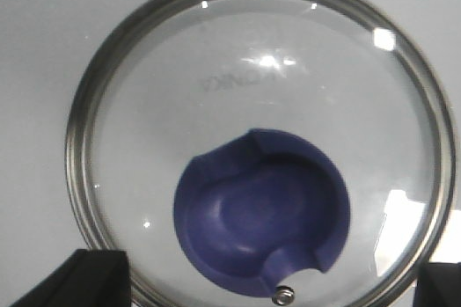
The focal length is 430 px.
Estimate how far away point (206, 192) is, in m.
0.148
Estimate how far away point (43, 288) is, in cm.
8.7
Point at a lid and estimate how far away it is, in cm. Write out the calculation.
Location: (197, 116)
Edge pixels: (68, 171), (453, 171)
Apparent size = 453 − 68 = 385 px
Real size ≈ 18.0 cm
Distance = focal length × real size / apparent size = 430 × 18.0 / 385 = 20.1 cm
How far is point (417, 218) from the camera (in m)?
0.210
